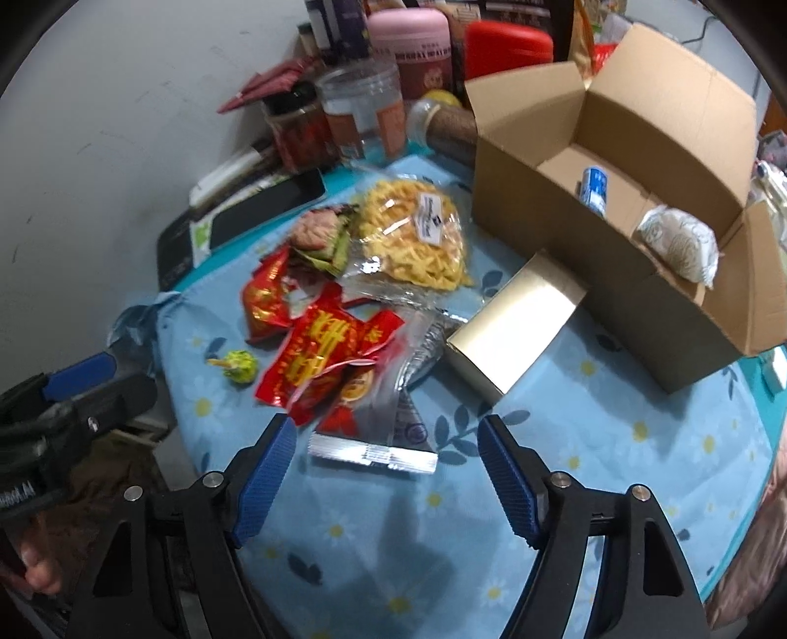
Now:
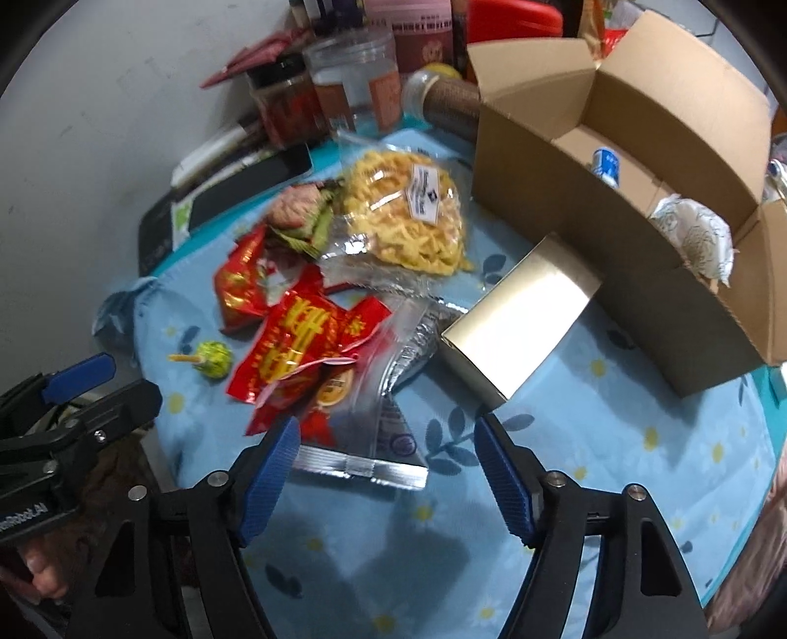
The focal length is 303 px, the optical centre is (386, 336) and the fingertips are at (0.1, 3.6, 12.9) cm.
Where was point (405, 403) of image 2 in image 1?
[417, 399]
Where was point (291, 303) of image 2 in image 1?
[314, 315]
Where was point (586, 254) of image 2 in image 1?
[572, 268]
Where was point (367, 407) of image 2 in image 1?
[386, 401]
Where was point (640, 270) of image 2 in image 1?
[621, 279]
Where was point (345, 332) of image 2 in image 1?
[364, 339]
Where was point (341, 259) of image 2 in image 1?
[359, 277]
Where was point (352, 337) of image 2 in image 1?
[371, 344]
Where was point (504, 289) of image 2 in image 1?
[500, 301]
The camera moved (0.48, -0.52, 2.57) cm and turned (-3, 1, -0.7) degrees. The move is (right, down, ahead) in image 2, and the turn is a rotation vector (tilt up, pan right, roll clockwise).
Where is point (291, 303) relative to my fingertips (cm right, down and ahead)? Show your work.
Same point in image 1: (314, 315)
Lens distortion: too large to triangulate
Depth by eye ≈ 16.5 cm
Right of the camera ≈ -5.4 cm
Down from the camera ≈ -1.9 cm
Offset = (right, down, depth) - fingertips = (-5.4, -1.9, 16.5) - (0.1, 3.6, 12.9) = (-5.5, -5.5, 3.6) cm
Is that point where the fingertips would close? no
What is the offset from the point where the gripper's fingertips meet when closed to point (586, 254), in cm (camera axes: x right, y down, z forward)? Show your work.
Same point in image 1: (572, 268)
Lens distortion: too large to triangulate
Depth by eye ≈ 15.1 cm
Right of the camera ≈ 12.2 cm
Down from the camera ≈ -5.0 cm
Offset = (right, down, depth) - fingertips = (12.2, -5.0, 15.1) - (0.1, 3.6, 12.9) = (12.1, -8.6, 2.2) cm
Is that point where the fingertips would close? no
